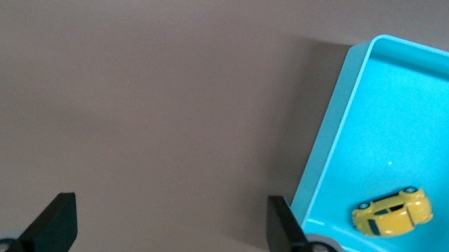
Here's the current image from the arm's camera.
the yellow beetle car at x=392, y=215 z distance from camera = 44.6 centimeters
